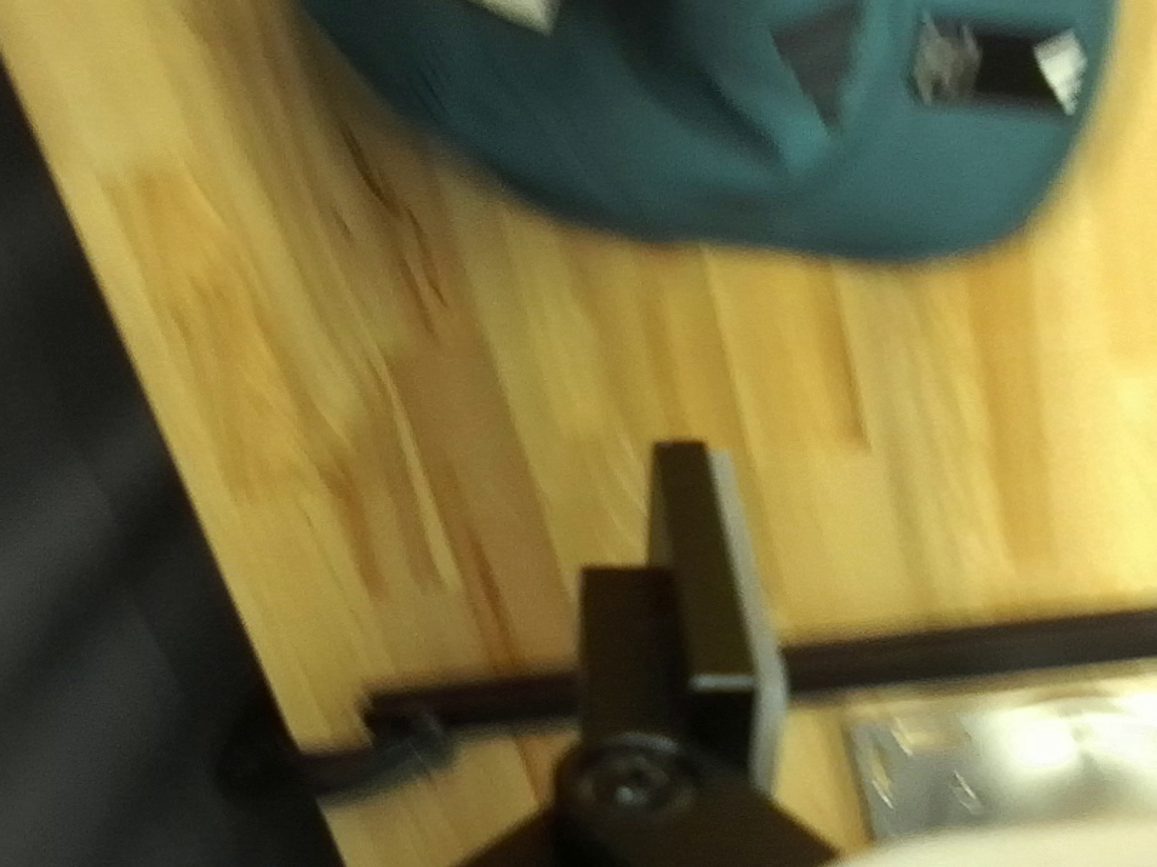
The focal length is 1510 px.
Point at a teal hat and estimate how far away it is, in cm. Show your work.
Position in the image: (752, 39)
Edges: (319, 24), (1112, 24)
Size in pixels = 1112 − 319 = 793 px
True size ≈ 25.2 cm
Distance from the camera = focal length × true size / size in pixels = 1510 × 25.2 / 793 = 48.0 cm
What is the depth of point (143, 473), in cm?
78.5
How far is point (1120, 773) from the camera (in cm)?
59.3
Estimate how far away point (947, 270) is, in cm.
54.9
